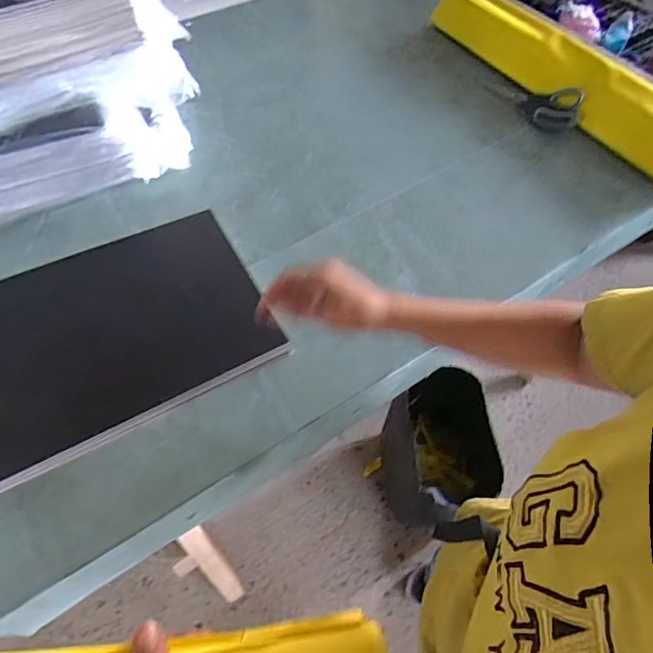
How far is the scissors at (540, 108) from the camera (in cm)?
81.1
